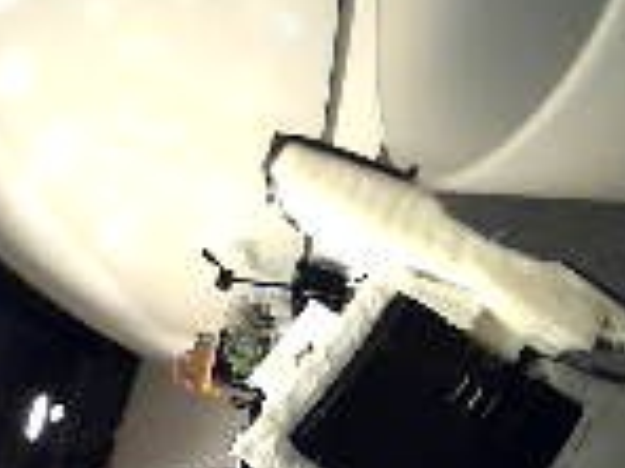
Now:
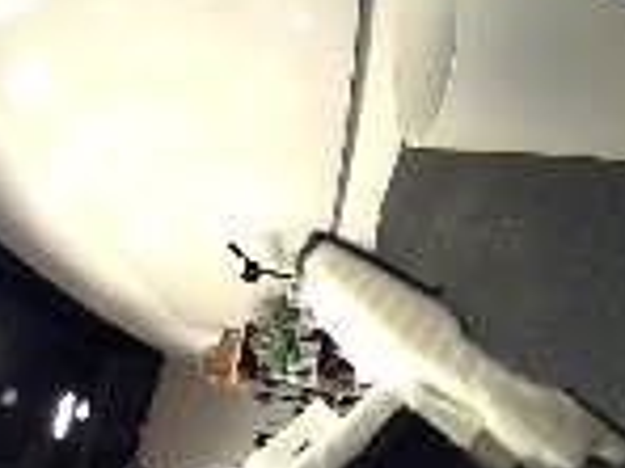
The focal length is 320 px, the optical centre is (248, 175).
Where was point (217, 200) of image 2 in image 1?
[194, 205]
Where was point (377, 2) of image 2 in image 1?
[359, 4]
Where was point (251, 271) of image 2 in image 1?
[225, 279]
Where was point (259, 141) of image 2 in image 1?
[238, 147]
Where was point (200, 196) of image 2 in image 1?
[177, 200]
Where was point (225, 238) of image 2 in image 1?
[201, 241]
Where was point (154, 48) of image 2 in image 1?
[135, 48]
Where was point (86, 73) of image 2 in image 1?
[67, 71]
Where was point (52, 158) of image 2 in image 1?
[30, 155]
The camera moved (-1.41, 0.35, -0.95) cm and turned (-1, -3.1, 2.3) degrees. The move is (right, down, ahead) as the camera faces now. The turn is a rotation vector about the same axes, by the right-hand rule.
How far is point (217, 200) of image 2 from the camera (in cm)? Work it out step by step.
In image 1: (194, 205)
Lens distortion: small
Without the rotation = (194, 205) rotated by (1, 3.1, -2.3) degrees = (213, 201)
Disparity in x = 213 − 217 = -4 px, too small to triangulate
Estimated depth ≈ 118.3 cm
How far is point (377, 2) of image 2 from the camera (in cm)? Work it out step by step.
In image 1: (359, 4)
Lens distortion: too large to triangulate
Estimated depth ≈ 53.9 cm
